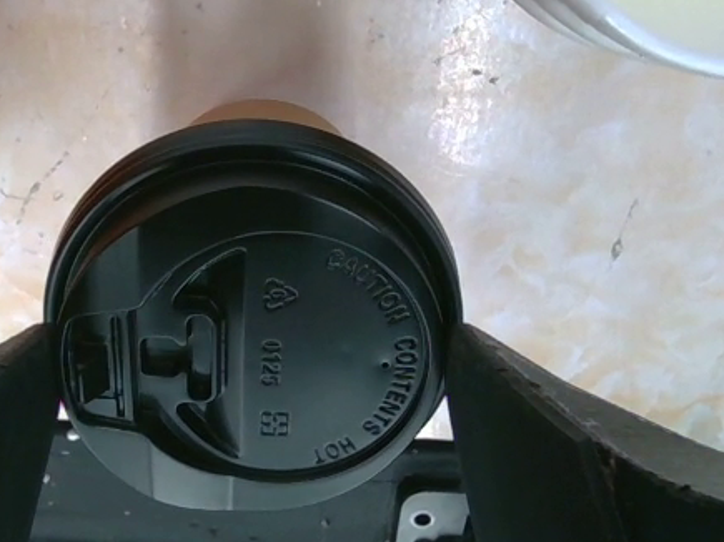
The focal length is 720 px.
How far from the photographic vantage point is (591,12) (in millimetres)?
102

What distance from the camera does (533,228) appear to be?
0.250 m

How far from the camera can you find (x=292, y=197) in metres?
0.126

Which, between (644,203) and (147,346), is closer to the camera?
(147,346)

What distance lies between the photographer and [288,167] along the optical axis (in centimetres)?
13.1

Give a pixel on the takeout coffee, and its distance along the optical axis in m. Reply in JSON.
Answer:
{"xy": [255, 333], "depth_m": 0.134}

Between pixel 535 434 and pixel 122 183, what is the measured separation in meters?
0.082

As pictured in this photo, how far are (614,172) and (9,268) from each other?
8.13 inches

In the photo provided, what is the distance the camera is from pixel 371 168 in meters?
0.137

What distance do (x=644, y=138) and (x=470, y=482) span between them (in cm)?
15.0

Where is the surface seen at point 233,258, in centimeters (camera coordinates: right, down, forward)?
(-2.3, -0.2, 12.8)

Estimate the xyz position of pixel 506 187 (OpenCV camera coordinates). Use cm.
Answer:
(4.6, -2.8, 24.2)

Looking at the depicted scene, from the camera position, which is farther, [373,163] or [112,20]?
[112,20]

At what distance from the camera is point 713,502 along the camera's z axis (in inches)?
2.65

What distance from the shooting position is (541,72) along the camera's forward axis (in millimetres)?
226

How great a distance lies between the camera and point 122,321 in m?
0.129

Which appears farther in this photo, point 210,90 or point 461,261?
point 461,261

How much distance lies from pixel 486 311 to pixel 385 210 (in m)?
0.134
